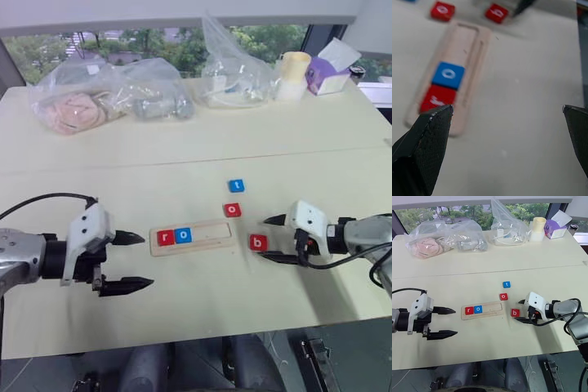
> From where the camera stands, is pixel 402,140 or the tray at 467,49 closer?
pixel 402,140
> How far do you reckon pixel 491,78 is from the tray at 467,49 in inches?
approx. 2.1 inches
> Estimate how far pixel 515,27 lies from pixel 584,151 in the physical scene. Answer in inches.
approx. 8.9 inches
